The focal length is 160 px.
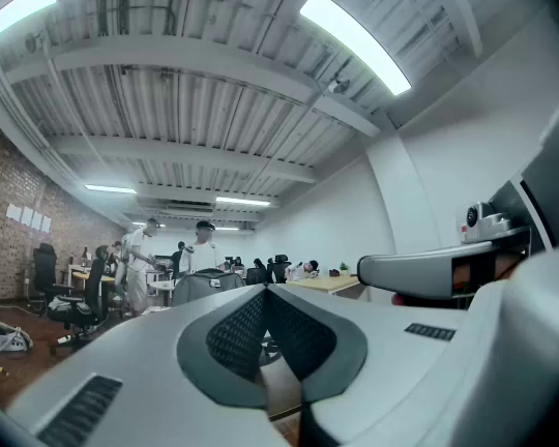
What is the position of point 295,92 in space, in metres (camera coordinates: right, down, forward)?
(0.170, -1.223, 1.173)

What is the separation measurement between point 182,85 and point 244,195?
310.8cm

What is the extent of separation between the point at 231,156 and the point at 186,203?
2.715m

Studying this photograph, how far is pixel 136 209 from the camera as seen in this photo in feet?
11.502

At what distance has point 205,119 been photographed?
1.670 meters

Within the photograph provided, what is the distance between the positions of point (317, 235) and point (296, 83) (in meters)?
2.718

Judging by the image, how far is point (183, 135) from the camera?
184.5 cm

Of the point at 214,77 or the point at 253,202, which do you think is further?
the point at 253,202

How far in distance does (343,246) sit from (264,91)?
2.624 m

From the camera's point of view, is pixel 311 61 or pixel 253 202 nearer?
pixel 311 61

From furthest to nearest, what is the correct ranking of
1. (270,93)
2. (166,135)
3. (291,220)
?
(291,220) > (166,135) > (270,93)

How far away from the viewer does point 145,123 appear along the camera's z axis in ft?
4.776

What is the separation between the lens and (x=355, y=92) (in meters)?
1.474

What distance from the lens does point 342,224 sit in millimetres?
2714

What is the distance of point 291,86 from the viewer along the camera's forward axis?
3.623 feet

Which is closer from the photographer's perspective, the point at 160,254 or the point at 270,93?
the point at 270,93

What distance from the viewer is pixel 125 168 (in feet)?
7.343

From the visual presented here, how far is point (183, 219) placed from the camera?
15.315 ft

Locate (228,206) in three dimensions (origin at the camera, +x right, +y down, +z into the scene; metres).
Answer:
(-1.554, -0.504, 4.556)

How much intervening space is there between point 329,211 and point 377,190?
39.84 inches

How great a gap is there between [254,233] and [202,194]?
2590 mm

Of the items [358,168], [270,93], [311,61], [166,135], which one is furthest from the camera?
[358,168]

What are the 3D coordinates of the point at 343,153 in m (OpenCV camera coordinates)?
(1.184, -1.255, 2.590)
